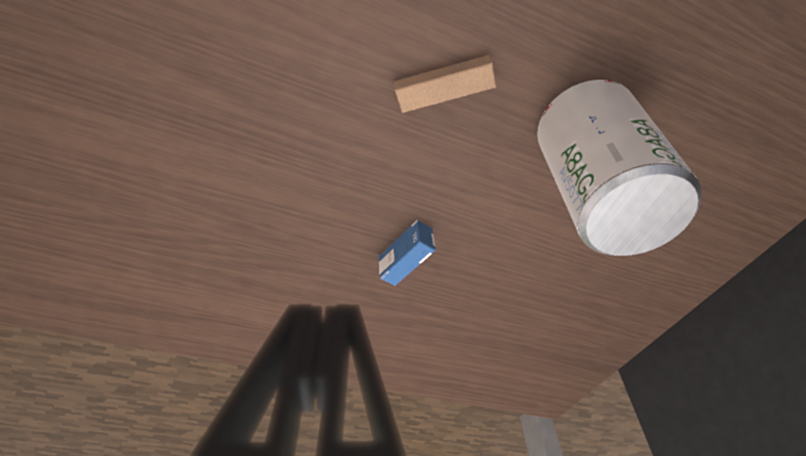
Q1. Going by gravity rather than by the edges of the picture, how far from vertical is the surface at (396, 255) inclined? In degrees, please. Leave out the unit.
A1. 1

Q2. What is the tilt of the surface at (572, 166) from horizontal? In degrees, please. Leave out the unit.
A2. 90

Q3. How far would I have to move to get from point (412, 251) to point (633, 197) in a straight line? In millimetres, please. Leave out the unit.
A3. 190

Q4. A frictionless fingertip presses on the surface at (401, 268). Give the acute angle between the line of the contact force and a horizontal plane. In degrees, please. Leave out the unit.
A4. 89

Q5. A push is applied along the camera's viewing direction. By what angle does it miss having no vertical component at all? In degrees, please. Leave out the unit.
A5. 47

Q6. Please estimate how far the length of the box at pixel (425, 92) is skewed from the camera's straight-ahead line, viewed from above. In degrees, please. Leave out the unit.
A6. 78

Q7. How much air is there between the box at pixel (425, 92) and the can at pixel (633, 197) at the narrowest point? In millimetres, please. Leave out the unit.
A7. 47

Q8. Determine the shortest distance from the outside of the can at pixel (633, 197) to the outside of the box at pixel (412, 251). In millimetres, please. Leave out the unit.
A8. 116

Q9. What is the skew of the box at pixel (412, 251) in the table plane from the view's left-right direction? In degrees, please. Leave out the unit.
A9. 51

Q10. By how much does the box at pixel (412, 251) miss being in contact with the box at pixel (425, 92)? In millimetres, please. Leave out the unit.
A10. 114

